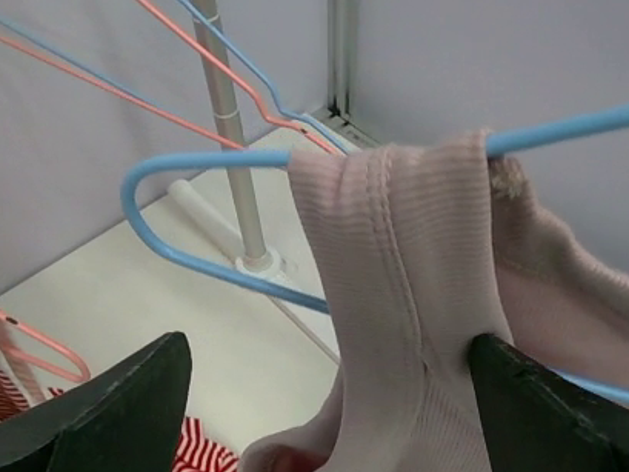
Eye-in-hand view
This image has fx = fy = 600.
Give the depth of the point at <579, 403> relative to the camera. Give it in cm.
9.6 centimetres.
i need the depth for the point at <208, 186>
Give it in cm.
86.3 centimetres.
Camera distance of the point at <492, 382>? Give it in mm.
131 millimetres.
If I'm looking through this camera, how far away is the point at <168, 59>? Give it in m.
0.736 metres.
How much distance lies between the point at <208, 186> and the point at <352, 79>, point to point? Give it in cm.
29.3 centimetres.
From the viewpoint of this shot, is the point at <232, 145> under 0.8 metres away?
Yes.
